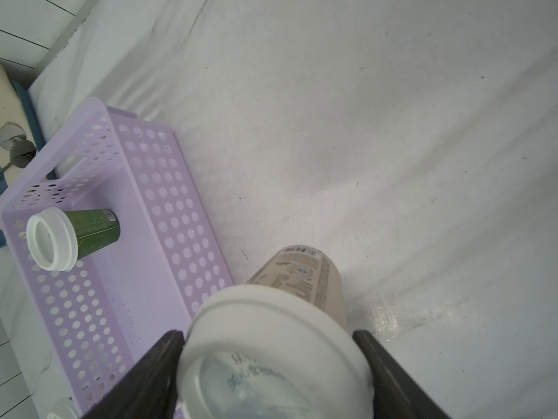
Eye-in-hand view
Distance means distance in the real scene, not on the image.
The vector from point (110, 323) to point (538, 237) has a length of 497 millimeters.
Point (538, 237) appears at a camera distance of 175 millimeters.
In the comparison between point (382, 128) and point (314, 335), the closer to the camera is point (314, 335).
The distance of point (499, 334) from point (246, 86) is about 291 millimeters.
